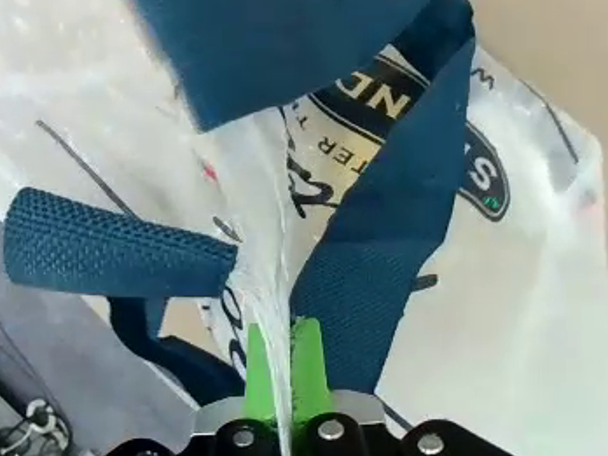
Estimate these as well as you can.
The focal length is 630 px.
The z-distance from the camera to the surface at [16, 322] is 1.94 meters.
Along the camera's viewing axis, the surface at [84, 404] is 2.11 meters out.
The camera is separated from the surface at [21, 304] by 1.88 meters.
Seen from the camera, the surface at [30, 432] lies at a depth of 2.03 meters.
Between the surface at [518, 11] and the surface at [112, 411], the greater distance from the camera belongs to the surface at [112, 411].
